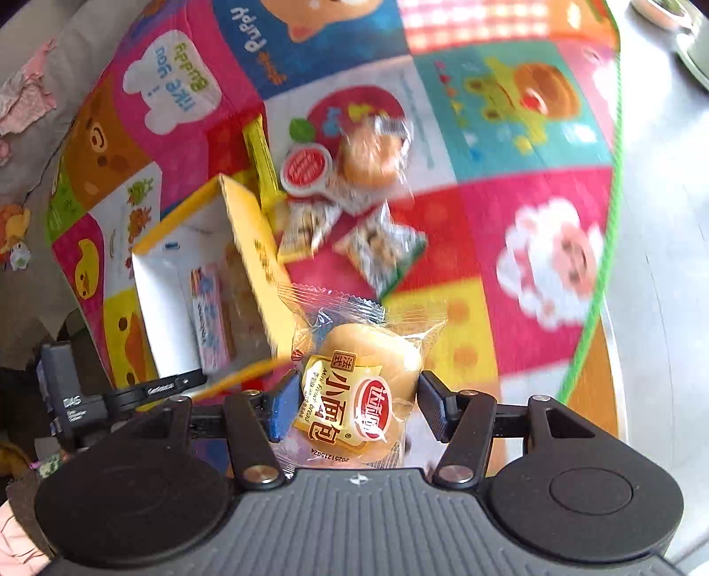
Distance of the point at column 609, row 400 from the lens, in centimeters? Leave out the unit. Answer: 25.4
Which is closer to the camera if you compare the point at column 537, row 119 and the point at column 127, row 317? Answer: point at column 537, row 119
Tell me how far it is between the point at column 609, row 400 and the point at column 509, row 133. Report lengths in centimeters. Leave out the unit. Answer: 29.9
how far away is the point at column 506, row 312 from the camera in this shot
Report lengths in centimeters. Leave out the unit. Answer: 29.2
quick check: the point at column 272, row 124 or the point at column 509, row 133 closer to cam? Answer: point at column 509, row 133
Does the point at column 414, row 106 sit beyond the 10 centimetres mark from the camera? Answer: Yes
